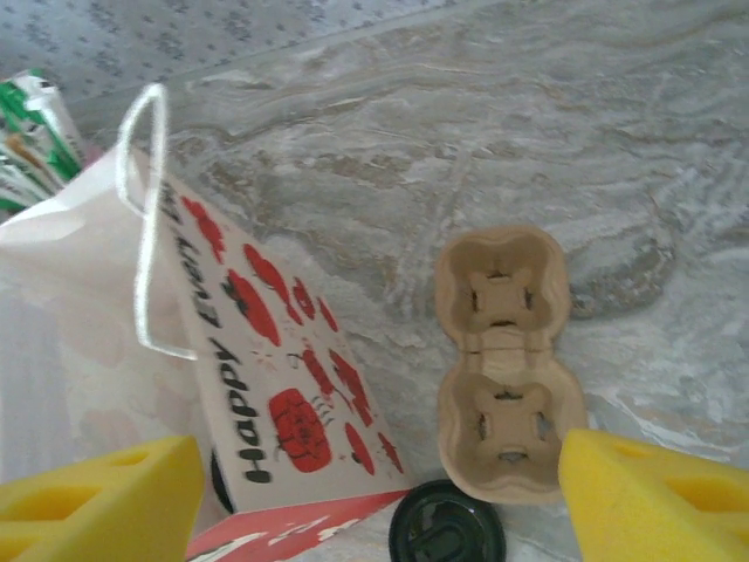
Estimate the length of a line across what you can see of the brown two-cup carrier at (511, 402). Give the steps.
Real size ~ 21.4 cm
Endpoints: (508, 226), (514, 503)
Apparent size = sqrt((514 - 508)**2 + (503 - 226)**2) = 277 px
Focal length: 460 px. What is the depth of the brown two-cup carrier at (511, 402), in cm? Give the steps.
Depth = focal length * real size / apparent size = 460 * 21.4 / 277 = 35.5 cm
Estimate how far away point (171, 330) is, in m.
0.387
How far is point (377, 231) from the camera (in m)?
0.495
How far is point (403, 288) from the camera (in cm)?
46.1
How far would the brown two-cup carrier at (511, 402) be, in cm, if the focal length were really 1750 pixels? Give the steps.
Depth = focal length * real size / apparent size = 1750 * 21.4 / 277 = 135.2 cm
